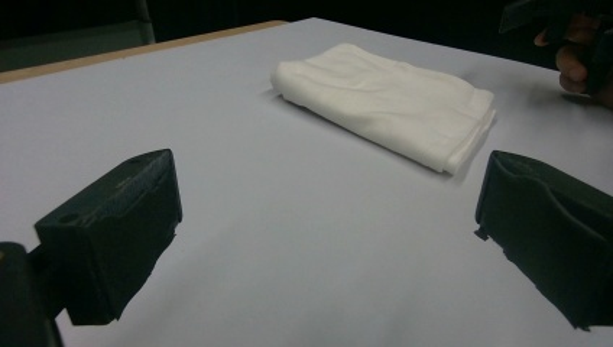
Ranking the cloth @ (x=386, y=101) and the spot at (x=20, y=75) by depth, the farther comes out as the spot at (x=20, y=75).
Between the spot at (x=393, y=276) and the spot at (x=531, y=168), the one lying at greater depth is the spot at (x=393, y=276).
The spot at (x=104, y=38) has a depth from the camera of 151.4 cm.
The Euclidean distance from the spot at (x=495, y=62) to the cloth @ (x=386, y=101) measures 30.4 cm.
